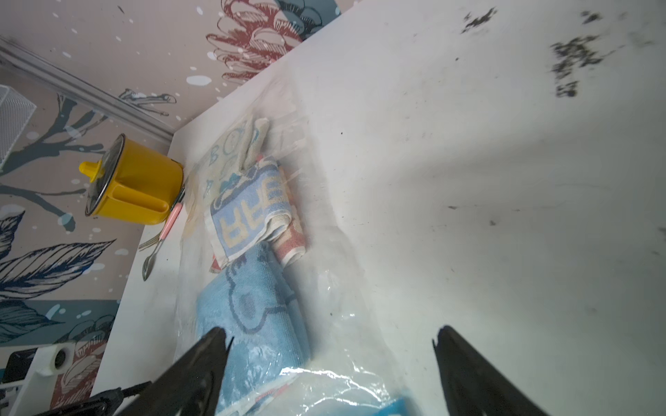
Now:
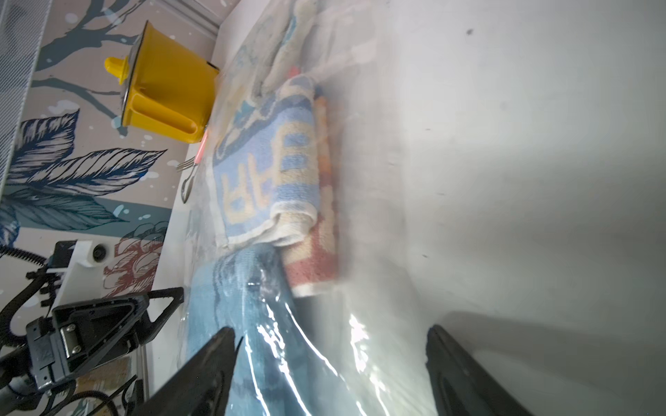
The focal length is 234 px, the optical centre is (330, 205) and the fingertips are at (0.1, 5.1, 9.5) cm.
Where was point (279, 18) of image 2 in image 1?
[246, 129]
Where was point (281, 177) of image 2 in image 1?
[269, 201]
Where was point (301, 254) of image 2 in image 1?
[286, 238]
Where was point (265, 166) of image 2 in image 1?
[254, 203]
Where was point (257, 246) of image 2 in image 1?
[259, 243]
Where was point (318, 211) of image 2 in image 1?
[291, 215]
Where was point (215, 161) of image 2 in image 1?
[213, 211]
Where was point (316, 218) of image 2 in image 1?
[291, 218]
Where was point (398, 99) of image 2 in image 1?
[320, 160]
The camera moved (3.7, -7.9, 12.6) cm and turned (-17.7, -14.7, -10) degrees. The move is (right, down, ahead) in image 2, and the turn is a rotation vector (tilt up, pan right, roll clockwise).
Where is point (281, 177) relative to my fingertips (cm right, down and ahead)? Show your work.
In image 1: (269, 201)
Lens distortion: small
Corrected for the turn = (269, 201) rotated by (17.7, 14.7, 10) degrees = (337, 121)
Parallax in x = 337 − 281 = 56 px
Pixels from centre = 337 − 330 = 7 px
Depth = (focal length × move right − pixels from centre × move ahead) / parallax = (234 × 3.7 − 7 × 12.6) / 56 = (865.8 − 88.2) / 56 = 777.6 / 56 = 13.9 cm
Right of the camera = (x − centre x) × depth / focal length = (281 − 330) × 13.9 / 234 = -2.9 cm
Down from the camera = (y − centre y) × depth / focal length = (177 − 205) × 13.9 / 234 = -1.7 cm
From the fingertips = (right, down, depth) − fingertips = (-2.9, -1.7, 13.9) − (0.1, 5.1, 9.5) = (-3.0, -6.8, 4.4) cm
Would the fingertips close on that exact spot? no
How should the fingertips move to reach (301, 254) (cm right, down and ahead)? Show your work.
In image 1: (286, 238)
Lens distortion: small
Corrected for the turn = (286, 238) rotated by (17.7, 14.7, 10) degrees = (348, 162)
Parallax in y = 162 − 254 = -92 px
Pixels from centre = 162 − 205 = -43 px
Depth = (focal length × move down − pixels from centre × move ahead) / parallax = (234 × (-7.9) − (-43) × 12.6) / (-92) = (-1848.6 − (-541.8)) / (-92) = -1306.8 / (-92) = 14.2 cm
Right of the camera ≈ -1.8 cm
Down from the camera ≈ 2.8 cm
From the fingertips = (right, down, depth) − fingertips = (-1.8, 2.8, 14.2) − (0.1, 5.1, 9.5) = (-1.9, -2.3, 4.7) cm
Would the fingertips close on that exact spot? no
